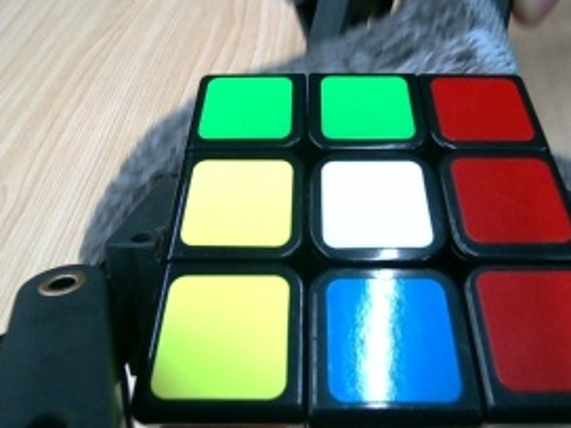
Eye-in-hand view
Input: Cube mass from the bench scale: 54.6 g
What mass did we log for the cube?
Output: 54.6 g
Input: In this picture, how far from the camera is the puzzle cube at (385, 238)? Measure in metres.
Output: 0.071 metres
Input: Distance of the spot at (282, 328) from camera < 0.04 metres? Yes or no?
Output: No
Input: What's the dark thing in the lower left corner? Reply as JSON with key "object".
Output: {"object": "gripper finger"}
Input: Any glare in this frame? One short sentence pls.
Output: Yes, there's a bright reflection on the blue square.
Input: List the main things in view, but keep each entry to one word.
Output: cube, gripper, fabric, surface
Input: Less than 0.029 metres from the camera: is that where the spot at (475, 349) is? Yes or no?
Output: No
